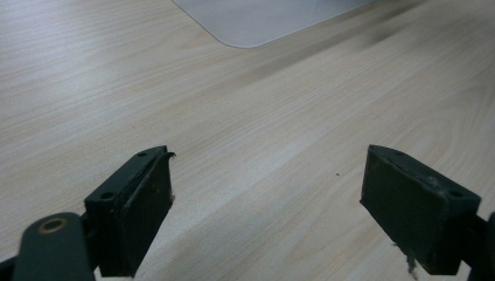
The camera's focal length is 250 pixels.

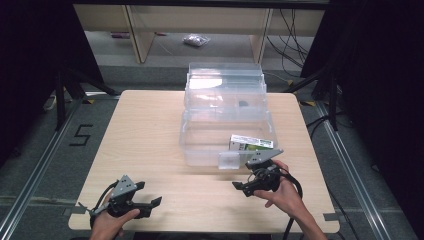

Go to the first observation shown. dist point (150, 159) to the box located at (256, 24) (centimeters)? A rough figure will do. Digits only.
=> 21
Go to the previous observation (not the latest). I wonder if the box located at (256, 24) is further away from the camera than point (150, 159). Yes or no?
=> Yes.
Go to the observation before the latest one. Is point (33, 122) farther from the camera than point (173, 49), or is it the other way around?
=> point (173, 49)
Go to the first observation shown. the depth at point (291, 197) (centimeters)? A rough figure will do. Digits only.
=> 15
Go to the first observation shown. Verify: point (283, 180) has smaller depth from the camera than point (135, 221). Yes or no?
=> No.
